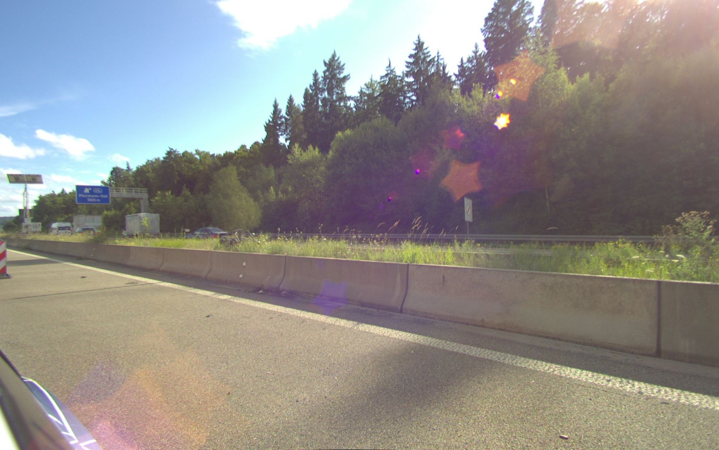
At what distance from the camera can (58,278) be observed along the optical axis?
12.3m

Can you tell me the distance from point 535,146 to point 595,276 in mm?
22213

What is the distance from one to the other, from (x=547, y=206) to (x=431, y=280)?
21.5 m

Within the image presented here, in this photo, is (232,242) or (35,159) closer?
(35,159)

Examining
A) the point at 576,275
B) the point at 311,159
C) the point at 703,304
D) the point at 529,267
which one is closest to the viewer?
the point at 703,304

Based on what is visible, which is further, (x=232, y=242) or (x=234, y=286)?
(x=232, y=242)

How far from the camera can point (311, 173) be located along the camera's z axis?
40.2 meters

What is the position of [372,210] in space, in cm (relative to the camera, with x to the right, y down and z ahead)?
(159, -111, 3288)

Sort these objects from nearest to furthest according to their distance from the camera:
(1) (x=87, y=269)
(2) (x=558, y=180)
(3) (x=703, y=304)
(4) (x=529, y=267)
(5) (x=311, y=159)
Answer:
(3) (x=703, y=304) < (4) (x=529, y=267) < (1) (x=87, y=269) < (2) (x=558, y=180) < (5) (x=311, y=159)

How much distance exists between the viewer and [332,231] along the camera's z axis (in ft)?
127

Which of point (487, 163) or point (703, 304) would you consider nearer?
point (703, 304)

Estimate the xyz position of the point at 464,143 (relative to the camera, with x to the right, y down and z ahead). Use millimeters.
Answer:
(8182, -5754, 27711)

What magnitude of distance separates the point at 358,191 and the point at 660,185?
2125 cm

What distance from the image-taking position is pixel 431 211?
30.0m

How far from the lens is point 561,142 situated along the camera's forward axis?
2311cm

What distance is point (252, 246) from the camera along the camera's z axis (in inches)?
417

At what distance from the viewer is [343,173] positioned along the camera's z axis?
39147mm

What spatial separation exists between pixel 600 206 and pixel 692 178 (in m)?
4.41

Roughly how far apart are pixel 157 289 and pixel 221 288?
1.57 metres

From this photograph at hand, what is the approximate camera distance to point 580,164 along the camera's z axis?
78.3 ft

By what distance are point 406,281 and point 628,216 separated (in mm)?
23787

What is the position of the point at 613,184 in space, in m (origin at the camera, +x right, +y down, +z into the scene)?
(15.41, -2.25, 22.21)

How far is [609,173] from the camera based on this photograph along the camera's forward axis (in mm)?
21750
